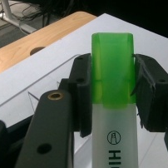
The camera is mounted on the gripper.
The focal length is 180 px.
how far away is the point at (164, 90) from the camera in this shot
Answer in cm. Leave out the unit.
7.6

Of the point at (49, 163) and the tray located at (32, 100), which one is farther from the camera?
tray located at (32, 100)

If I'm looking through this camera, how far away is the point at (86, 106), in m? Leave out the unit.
0.082

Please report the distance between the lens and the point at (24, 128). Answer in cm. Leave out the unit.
7.5

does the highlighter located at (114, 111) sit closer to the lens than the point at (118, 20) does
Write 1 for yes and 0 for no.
1

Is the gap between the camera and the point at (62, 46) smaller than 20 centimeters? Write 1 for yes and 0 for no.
0

